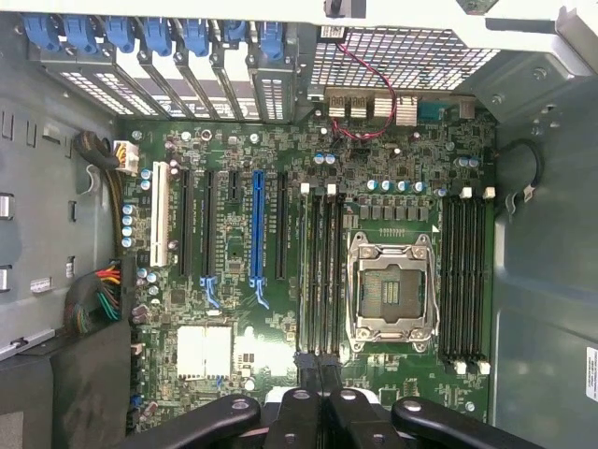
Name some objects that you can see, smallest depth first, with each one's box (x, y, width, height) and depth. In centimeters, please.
blue plastic latch: [22, 13, 39, 38], 19.2 cm
blue plastic latch: [64, 15, 34, 39], 19.3 cm
blue plastic latch: [105, 16, 30, 37], 19.4 cm
blue plastic latch: [144, 18, 28, 38], 19.6 cm
blue plastic latch: [260, 22, 24, 38], 19.6 cm
blue plastic latch: [182, 20, 27, 37], 19.8 cm
blue plastic latch: [224, 21, 22, 21], 20.0 cm
multicolored cable bundle: [64, 266, 57, 68], 27.2 cm
white expansion slot: [150, 162, 19, 105], 30.4 cm
blue expansion slot: [249, 170, 20, 139], 31.0 cm
black memory slot: [179, 169, 16, 108], 31.1 cm
black memory slot: [201, 170, 16, 107], 31.3 cm
black memory slot: [228, 170, 12, 32], 31.3 cm
black memory slot: [275, 172, 14, 108], 31.9 cm
black memory slot: [320, 197, 14, 153], 32.1 cm
green motherboard: [122, 107, 373, 323], 32.1 cm
black memory slot: [306, 195, 15, 157], 32.2 cm
black memory slot: [331, 196, 13, 158], 32.2 cm

